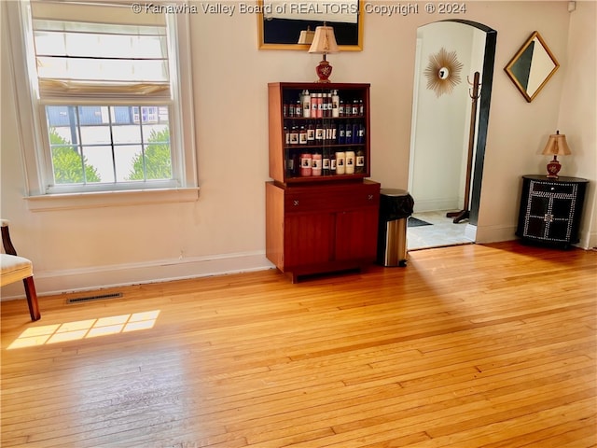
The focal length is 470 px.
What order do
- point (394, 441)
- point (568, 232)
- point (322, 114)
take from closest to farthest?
point (394, 441) → point (322, 114) → point (568, 232)

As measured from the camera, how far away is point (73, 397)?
8.39 ft

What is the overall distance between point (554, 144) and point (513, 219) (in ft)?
3.17

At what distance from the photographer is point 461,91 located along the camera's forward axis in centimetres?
665

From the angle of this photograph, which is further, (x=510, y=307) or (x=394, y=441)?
(x=510, y=307)

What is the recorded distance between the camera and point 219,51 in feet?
13.2

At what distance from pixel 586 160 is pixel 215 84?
4.08 m

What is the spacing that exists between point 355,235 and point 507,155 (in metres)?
2.29

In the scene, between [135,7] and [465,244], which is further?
[465,244]

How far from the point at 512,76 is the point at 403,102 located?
1384 mm

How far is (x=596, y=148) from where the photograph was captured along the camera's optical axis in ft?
16.7

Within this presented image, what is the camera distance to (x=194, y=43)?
12.9ft

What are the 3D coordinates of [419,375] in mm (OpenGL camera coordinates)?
(710, -891, -2791)

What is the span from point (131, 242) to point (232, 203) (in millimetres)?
943

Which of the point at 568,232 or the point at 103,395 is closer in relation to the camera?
the point at 103,395

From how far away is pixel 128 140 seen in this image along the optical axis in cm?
398

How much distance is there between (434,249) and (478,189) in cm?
89

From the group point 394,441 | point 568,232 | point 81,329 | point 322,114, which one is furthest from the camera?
point 568,232

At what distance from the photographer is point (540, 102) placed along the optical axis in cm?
536

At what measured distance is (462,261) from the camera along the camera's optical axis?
15.9 ft

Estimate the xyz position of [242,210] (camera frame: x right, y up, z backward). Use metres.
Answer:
(-0.52, 0.13, -4.42)

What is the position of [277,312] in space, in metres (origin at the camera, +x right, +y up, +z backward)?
(-0.16, -0.68, -3.65)

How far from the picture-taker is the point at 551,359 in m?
2.97
